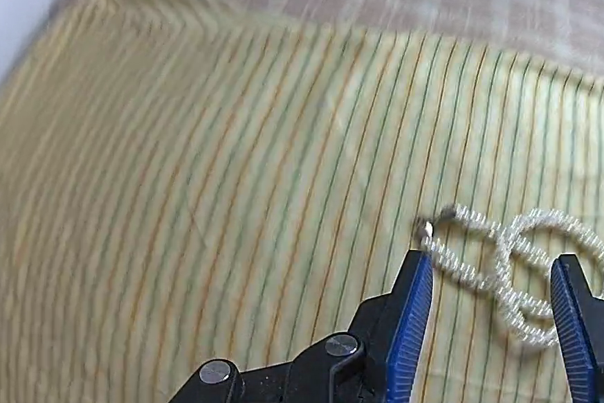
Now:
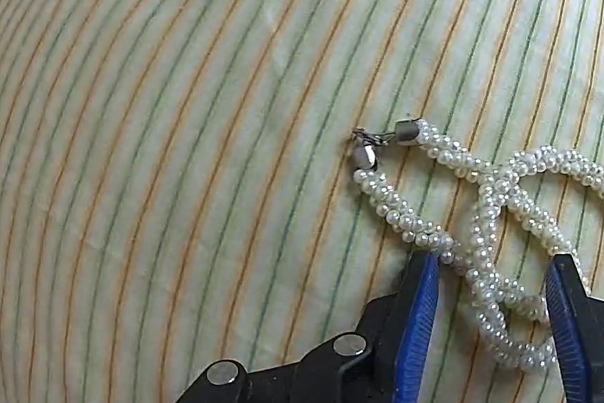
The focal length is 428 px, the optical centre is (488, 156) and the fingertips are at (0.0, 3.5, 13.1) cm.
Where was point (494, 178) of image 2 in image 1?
[505, 233]
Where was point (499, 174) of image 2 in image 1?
[508, 230]
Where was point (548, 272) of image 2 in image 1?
[553, 278]
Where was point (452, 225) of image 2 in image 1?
[483, 266]
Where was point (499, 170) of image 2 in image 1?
[507, 228]
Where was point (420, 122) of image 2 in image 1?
[455, 206]
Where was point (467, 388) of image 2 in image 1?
[505, 365]
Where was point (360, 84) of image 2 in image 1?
[414, 188]
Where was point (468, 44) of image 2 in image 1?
[476, 155]
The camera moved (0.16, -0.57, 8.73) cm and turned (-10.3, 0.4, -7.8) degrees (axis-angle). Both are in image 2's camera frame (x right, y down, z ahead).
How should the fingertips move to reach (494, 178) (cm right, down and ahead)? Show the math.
Match in image 1: (505, 233)
Lens distortion: small
With the camera's turn undone = (505, 233) rotated by (10.3, -0.4, 7.8) degrees = (497, 157)
Parallax in y = 157 - 178 = -21 px
Pixels from centre = 157 - 156 = 1 px
Depth = (focal length * move down - pixels from centre * move ahead) / parallax = (428 * (-0.57) - 1 * 8.73) / (-21) = (-243.96 - 8.73) / (-21) = -252.69 / (-21) = 12.0 cm
Right of the camera = (x - centre x) * depth / focal length = (494 - 488) * 12.0 / 428 = 0.2 cm
Down from the camera = (y - centre y) * depth / focal length = (178 - 156) * 12.0 / 428 = 0.6 cm
From the fingertips = (right, down, depth) - fingertips = (0.2, 0.6, 12.0) - (0.0, 3.5, 13.1) = (0.2, -2.9, -1.1) cm
Would the fingertips close on that exact spot? no
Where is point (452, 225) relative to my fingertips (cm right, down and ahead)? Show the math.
Match in image 1: (483, 266)
Lens distortion: small
With the camera's turn undone = (483, 266) rotated by (10.3, -0.4, 7.8) degrees = (471, 185)
Parallax in y = 185 - 225 = -40 px
Pixels from centre = 185 - 156 = 29 px
Depth = (focal length * move down - pixels from centre * move ahead) / parallax = (428 * (-0.57) - 29 * 8.73) / (-40) = (-243.96 - 253.17) / (-40) = -497.13 / (-40) = 12.4 cm
Right of the camera = (x - centre x) * depth / focal length = (452 - 488) * 12.4 / 428 = -1.0 cm
Down from the camera = (y - centre y) * depth / focal length = (225 - 156) * 12.4 / 428 = 2.0 cm
From the fingertips = (right, down, depth) - fingertips = (-1.0, 2.0, 12.4) - (0.0, 3.5, 13.1) = (-1.0, -1.5, -0.7) cm
Would the fingertips close on that exact spot? maybe
